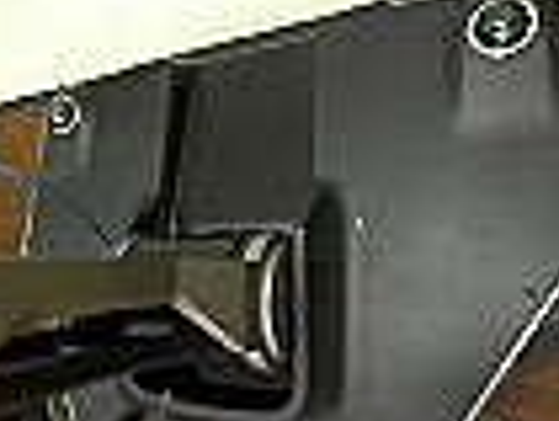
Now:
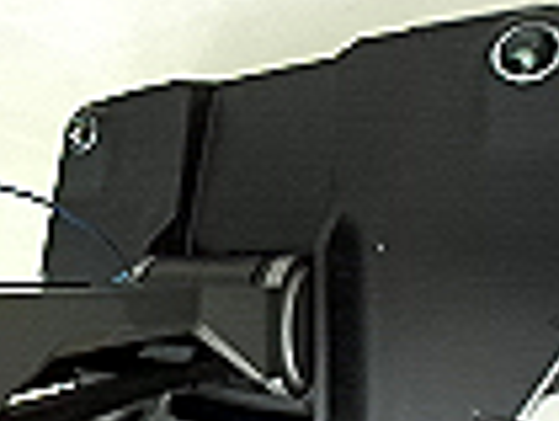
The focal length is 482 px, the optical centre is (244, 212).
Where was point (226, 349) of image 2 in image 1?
[205, 322]
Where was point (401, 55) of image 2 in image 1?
[380, 30]
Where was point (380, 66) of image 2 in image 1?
[358, 42]
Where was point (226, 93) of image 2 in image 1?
[209, 71]
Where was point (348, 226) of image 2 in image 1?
[327, 201]
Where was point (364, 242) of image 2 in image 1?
[343, 217]
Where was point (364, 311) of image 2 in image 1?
[343, 284]
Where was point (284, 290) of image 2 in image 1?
[263, 264]
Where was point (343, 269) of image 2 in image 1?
[322, 242]
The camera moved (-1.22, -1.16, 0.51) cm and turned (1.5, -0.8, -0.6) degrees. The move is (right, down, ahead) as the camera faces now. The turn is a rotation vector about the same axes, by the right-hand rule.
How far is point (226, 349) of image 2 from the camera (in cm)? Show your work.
Match in image 1: (205, 322)
Lens distortion: small
With the camera's turn undone = (205, 322) rotated by (-1.5, 0.8, 0.6) degrees = (210, 335)
Shift in x = 210 - 226 = -16 px
Pixels from centre = 210 - 244 = -34 px
Depth = (focal length * move right - pixels from centre * move ahead) / shift = (482 * (-1.22) - (-34) * 0.51) / (-16) = (-588.04 - (-17.34)) / (-16) = -570.7 / (-16) = 35.7 cm
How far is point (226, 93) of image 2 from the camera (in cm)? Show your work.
Match in image 1: (209, 71)
Lens distortion: small
With the camera's turn undone = (209, 71) rotated by (-1.5, 0.8, 0.6) degrees = (217, 84)
Shift in x = 217 - 226 = -9 px, too small to triangulate
Depth by eye ≈ 63.8 cm
